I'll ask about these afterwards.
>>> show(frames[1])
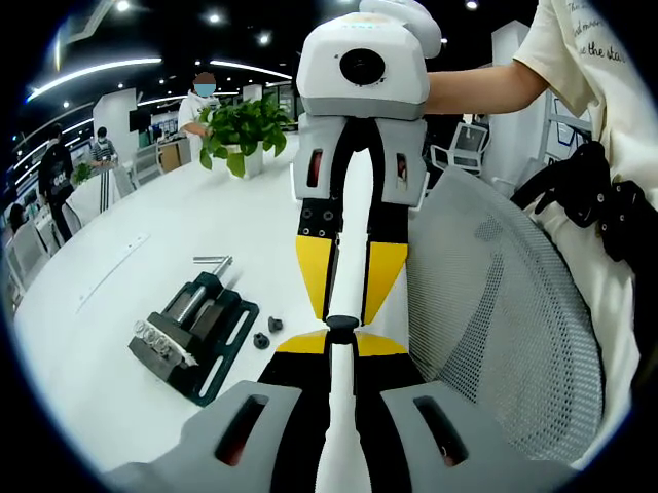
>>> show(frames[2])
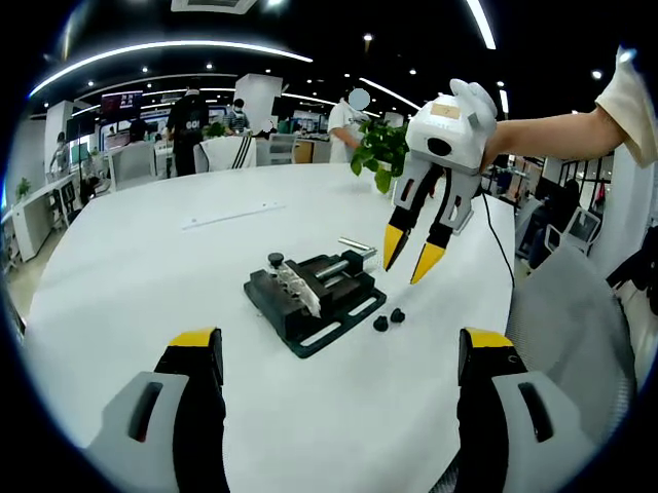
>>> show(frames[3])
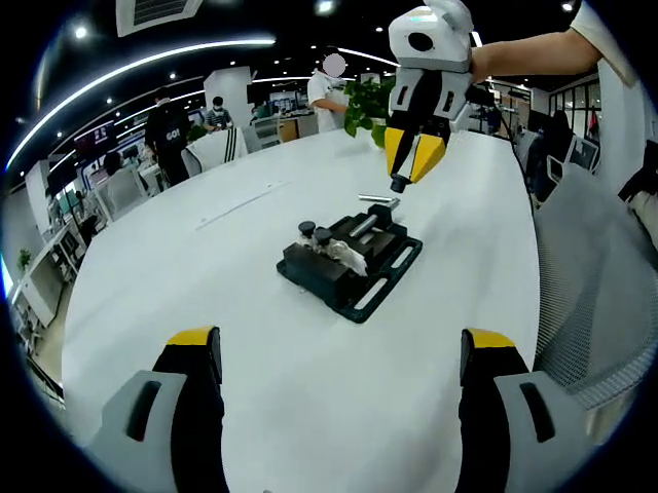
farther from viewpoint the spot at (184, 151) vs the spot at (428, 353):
the spot at (184, 151)
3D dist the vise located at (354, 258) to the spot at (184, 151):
1113 mm
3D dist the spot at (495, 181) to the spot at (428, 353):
573 mm
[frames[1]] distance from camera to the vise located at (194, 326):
196 mm
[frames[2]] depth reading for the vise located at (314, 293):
228 mm
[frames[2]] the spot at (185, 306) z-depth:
224 mm
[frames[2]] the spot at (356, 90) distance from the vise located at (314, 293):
1868 mm
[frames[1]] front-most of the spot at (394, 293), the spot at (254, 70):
the spot at (394, 293)
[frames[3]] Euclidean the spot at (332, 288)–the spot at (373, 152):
703 mm
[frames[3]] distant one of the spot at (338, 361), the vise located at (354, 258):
the vise located at (354, 258)
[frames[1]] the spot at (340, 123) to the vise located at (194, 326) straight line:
250 mm
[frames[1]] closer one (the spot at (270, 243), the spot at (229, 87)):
the spot at (270, 243)
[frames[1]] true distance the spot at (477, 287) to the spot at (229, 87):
6440 mm
